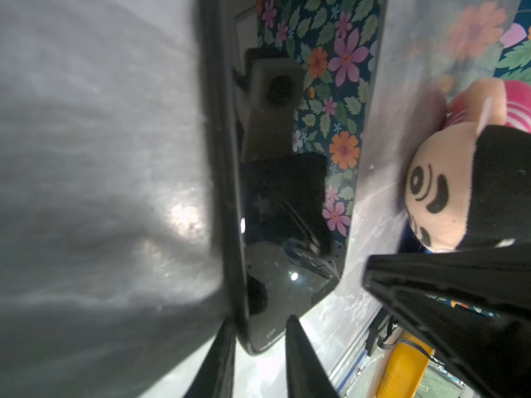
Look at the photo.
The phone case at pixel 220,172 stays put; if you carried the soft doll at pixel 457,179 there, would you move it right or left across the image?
left
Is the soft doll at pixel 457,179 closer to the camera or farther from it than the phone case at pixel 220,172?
farther
